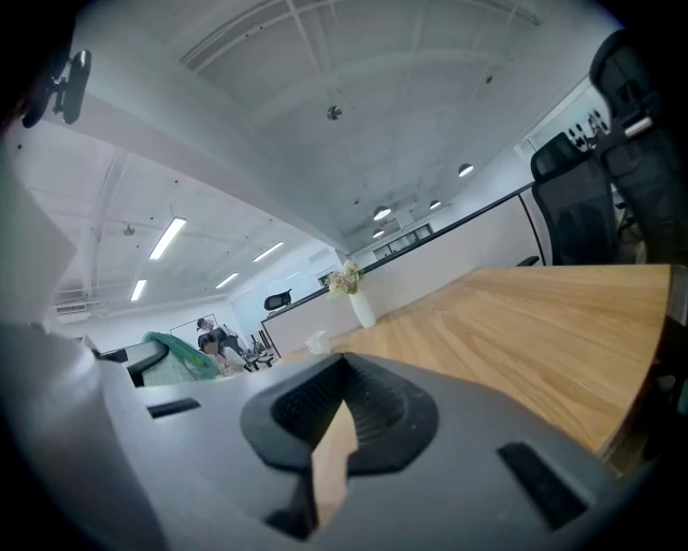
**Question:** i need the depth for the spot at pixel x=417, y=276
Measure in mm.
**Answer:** 772 millimeters

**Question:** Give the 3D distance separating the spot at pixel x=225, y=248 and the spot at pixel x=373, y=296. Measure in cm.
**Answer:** 524.5 centimeters

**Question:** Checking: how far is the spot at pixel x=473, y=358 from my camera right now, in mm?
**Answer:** 240 millimeters

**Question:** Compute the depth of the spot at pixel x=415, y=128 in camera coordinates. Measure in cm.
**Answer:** 278.7 centimeters

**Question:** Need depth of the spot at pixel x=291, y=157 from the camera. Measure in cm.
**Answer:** 265.5 centimeters

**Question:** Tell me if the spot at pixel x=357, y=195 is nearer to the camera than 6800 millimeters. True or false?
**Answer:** true

